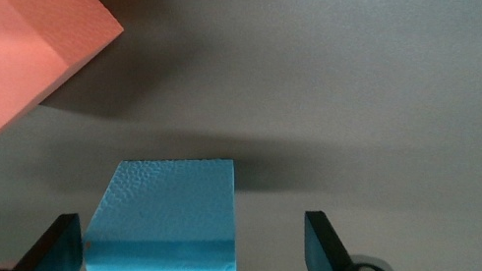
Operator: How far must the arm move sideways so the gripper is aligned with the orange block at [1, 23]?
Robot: Left by 57 millimetres
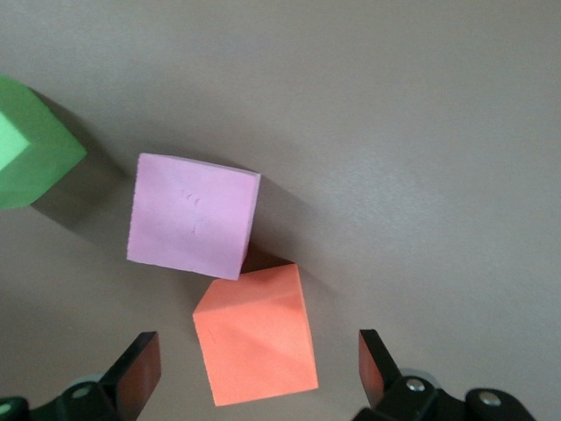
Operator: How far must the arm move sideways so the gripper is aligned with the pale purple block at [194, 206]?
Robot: Left by 36 millimetres
